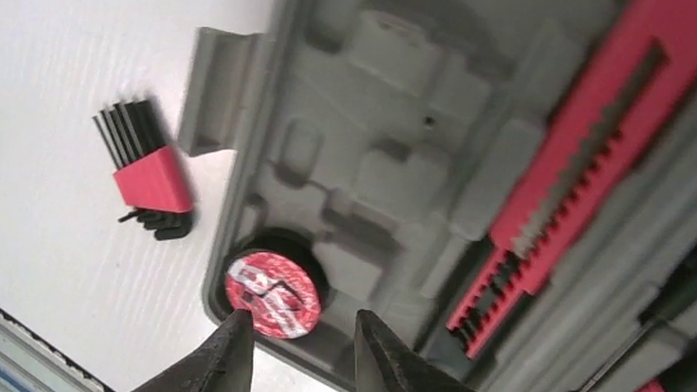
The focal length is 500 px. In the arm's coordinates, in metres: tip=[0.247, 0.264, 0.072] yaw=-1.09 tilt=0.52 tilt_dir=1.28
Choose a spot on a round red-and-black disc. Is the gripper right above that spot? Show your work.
Round red-and-black disc: at (269, 295)
Spot straight below the gripper: (349, 250)
Gap right in the image ≈ -0.029 m
Gap up in the image ≈ -0.022 m
Image right, in the arm's axes = (cos(yaw), sin(yaw)) = (cos(-1.09), sin(-1.09)) = (0.462, -0.887)
Image up, in the arm's axes = (-sin(yaw), cos(yaw)) = (0.887, 0.462)
Move = gap right × image right + gap up × image up = -0.029 × (0.462, -0.887) + (-0.022) × (0.887, 0.462) = (-0.033, 0.016) m
Target = tip + move = (0.247, 0.264) + (-0.033, 0.016) = (0.214, 0.280) m
Length of the move = √((-0.033)² + 0.016²) = 0.037 m
Lined up (within 0.02 m)? 0.037 ≥ 0.02, so no
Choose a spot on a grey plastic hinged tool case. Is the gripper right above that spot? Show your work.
Grey plastic hinged tool case: at (407, 123)
Spot straight below the gripper: (349, 250)
Gap right in the image ≈ 0.016 m
Gap up in the image ≈ 0.047 m
Image right, in the arm's axes = (cos(yaw), sin(yaw)) = (cos(-1.09), sin(-1.09)) = (0.462, -0.887)
Image up, in the arm's axes = (-sin(yaw), cos(yaw)) = (0.887, 0.462)
Move = gap right × image right + gap up × image up = 0.016 × (0.462, -0.887) + 0.047 × (0.887, 0.462) = (0.049, 0.008) m
Target = tip + move = (0.247, 0.264) + (0.049, 0.008) = (0.296, 0.272) m
Length of the move = √(0.049² + 0.008²) = 0.050 m
Lined up (within 0.02 m)? 0.050 ≥ 0.02, so no
